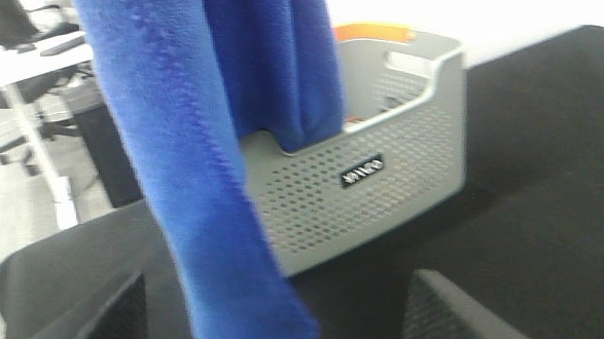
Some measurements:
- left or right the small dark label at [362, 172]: right
